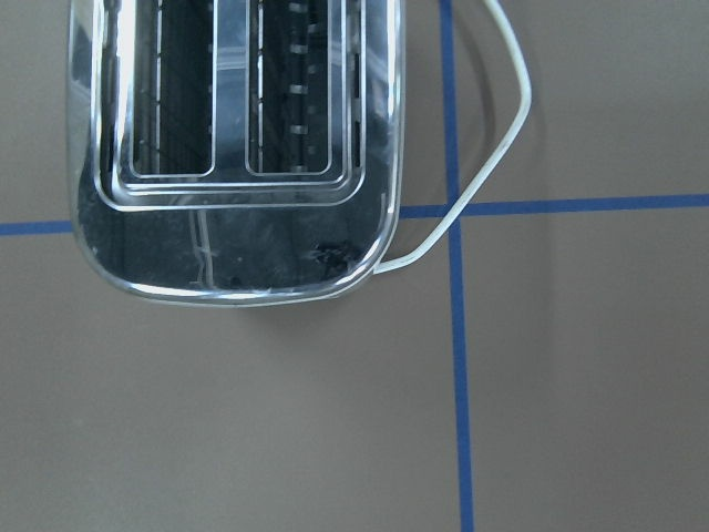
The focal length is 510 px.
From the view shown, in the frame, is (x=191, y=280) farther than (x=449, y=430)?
No

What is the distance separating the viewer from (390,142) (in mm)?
230

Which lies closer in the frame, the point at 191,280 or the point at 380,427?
the point at 191,280

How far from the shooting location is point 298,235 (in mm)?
226

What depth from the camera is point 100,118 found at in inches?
9.16

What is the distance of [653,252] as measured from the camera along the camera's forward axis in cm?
40.3

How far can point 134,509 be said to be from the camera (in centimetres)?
40.6

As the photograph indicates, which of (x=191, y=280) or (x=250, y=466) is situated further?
(x=250, y=466)

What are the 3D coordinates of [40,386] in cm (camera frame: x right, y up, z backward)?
(-25.3, -9.5, -41.3)

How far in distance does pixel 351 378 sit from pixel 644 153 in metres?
0.292

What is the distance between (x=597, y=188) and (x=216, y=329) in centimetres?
32.3

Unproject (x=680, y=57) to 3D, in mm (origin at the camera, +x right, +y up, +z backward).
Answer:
(261, 169, -409)

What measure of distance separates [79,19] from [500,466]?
39.5 centimetres

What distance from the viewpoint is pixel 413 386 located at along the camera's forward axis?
40.4cm

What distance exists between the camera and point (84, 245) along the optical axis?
0.758ft

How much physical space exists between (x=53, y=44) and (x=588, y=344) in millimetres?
499

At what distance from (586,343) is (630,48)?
23.9cm

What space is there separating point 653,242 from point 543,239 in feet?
0.280

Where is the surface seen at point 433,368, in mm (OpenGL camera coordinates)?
(62, -79, -404)

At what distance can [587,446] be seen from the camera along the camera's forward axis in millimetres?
398

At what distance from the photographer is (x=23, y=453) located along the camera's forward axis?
41.1cm
